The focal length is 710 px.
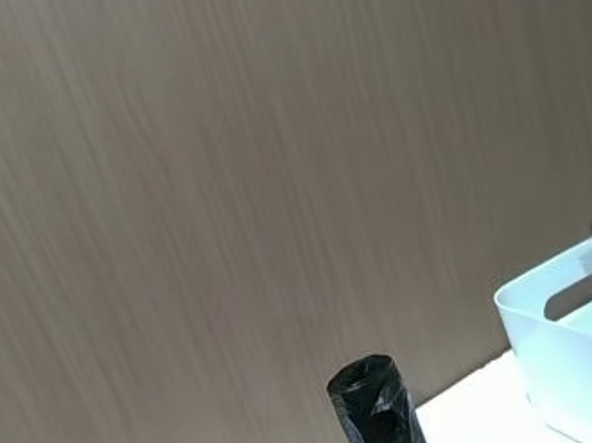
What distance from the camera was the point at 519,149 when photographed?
696mm

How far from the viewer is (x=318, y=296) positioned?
60.7 centimetres

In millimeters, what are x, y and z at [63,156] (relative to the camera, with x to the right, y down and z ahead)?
(-165, -46, 500)

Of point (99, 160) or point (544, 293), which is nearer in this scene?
point (99, 160)

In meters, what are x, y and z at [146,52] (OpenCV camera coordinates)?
(-0.110, -0.123, 0.521)

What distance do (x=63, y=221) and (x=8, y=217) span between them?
38 millimetres

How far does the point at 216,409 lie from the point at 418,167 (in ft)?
0.909

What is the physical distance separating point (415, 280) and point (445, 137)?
13.4 cm

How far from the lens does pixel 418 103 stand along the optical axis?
63.6 cm

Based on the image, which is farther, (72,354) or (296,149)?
(296,149)

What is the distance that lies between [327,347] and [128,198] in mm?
218

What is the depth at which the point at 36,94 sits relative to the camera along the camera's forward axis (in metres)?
0.488

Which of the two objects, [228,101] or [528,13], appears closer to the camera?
[228,101]

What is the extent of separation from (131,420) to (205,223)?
0.537 feet

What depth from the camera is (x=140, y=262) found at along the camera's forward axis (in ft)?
1.746

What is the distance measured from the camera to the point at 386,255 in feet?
2.083

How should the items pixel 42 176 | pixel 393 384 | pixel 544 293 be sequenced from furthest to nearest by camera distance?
pixel 544 293, pixel 42 176, pixel 393 384

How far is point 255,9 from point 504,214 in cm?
31.4

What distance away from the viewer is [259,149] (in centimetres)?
56.9

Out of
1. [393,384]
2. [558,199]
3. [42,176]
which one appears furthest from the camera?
[558,199]

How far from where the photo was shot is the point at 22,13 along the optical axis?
1.574ft

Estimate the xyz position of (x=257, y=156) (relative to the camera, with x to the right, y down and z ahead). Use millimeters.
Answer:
(-31, -51, 568)

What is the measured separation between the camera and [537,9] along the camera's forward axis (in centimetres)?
68.9
